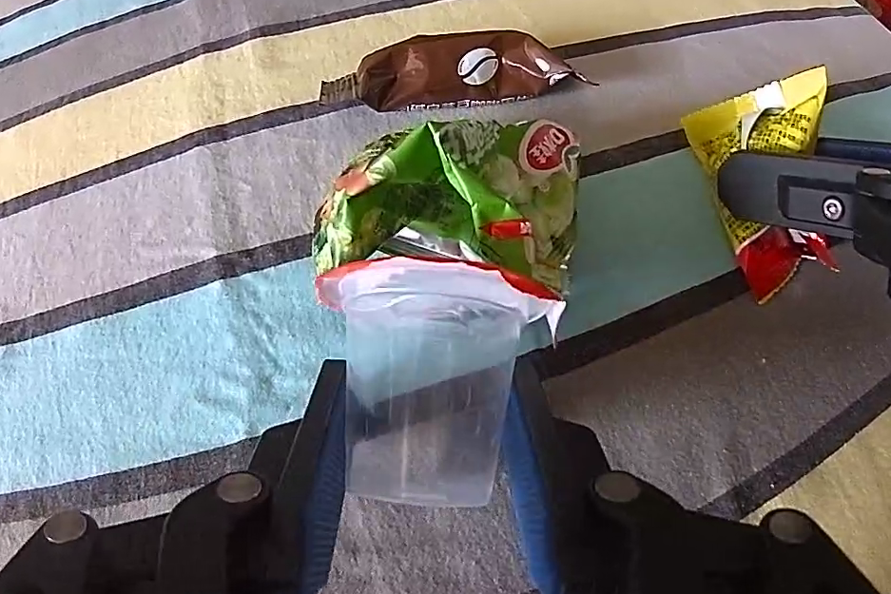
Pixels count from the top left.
Operator: Camera's view: is rightward or leftward the way to push the yellow-red packet @ column 778, row 115 so it ends up touching the brown wrapper @ column 461, row 67?
A. leftward B. rightward
Robot: A
Operator: If you rotated the image a half turn, which side of the yellow-red packet @ column 778, row 115 would the brown wrapper @ column 461, row 67 be on, left or right?
A. left B. right
Robot: B
